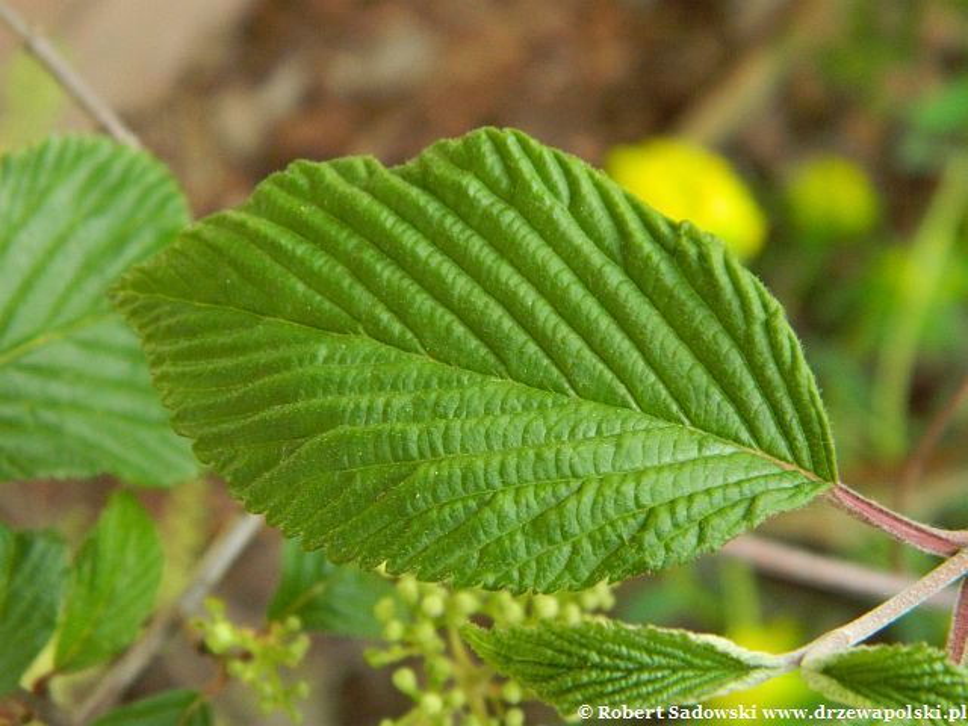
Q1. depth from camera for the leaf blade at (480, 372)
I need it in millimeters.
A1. 165

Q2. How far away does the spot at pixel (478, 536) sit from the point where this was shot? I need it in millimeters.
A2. 162

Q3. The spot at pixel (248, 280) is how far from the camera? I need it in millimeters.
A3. 168

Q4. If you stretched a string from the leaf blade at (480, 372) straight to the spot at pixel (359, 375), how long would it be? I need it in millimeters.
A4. 12

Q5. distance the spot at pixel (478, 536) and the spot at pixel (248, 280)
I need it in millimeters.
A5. 35

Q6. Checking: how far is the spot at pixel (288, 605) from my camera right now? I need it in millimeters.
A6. 212

